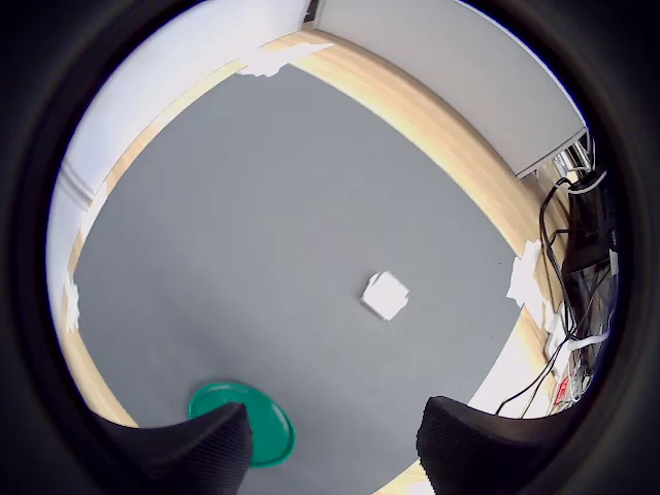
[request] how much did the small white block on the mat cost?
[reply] can't tell from the photo
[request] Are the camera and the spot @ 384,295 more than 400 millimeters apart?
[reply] Nope.
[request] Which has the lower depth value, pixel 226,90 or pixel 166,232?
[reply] Pixel 166,232.
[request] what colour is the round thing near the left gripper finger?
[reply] green
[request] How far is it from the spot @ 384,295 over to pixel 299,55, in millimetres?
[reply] Roughly 271 millimeters.
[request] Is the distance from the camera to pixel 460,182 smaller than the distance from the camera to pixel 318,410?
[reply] Nope.
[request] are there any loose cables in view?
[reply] yes, on the right side
